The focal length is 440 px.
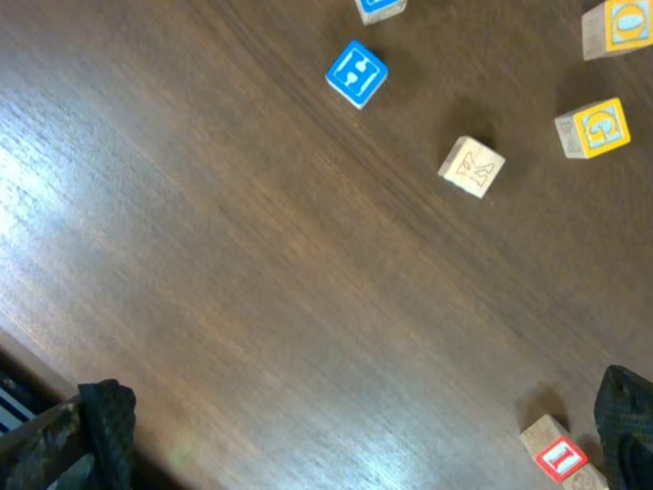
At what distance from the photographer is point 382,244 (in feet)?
1.10

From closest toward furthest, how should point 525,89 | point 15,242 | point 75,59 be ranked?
point 525,89, point 75,59, point 15,242

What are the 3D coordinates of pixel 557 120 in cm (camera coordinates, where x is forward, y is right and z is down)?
(30.0, 16.2, -8.7)

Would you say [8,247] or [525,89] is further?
[8,247]

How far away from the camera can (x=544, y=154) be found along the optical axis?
0.31 metres

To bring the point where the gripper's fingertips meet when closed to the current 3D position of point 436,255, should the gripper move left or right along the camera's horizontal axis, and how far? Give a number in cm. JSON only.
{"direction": "right", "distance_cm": 7.9}

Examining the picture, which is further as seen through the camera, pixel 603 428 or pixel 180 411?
pixel 180 411

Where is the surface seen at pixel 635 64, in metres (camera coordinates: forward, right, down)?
(0.294, 0.216, -0.126)

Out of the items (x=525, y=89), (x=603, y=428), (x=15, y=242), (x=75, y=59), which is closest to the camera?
(x=603, y=428)

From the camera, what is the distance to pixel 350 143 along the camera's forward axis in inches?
12.70

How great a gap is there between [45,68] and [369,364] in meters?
0.33

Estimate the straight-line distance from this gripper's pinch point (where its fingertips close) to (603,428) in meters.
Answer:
0.05

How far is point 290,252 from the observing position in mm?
343

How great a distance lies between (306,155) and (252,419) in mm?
224

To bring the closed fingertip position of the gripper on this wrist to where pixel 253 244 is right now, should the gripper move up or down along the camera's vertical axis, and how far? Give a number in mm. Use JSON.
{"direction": "up", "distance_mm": 34}

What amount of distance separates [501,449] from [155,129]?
37.5cm

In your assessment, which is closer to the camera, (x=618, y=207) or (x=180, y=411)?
(x=618, y=207)

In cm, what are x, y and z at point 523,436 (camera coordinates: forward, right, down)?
(35.4, 16.3, 15.8)

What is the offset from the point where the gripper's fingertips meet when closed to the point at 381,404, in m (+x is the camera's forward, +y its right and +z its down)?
(0.266, 0.041, 0.098)

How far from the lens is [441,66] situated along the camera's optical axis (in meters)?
0.31

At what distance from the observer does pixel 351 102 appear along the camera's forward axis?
317 millimetres

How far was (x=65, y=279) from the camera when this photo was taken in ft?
1.20

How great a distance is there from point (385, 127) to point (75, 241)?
10.11 inches

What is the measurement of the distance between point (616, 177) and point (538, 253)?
78 millimetres

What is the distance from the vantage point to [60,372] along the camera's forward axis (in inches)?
15.08

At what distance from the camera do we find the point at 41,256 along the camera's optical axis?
14.27 inches

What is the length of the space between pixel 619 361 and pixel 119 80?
0.44 m
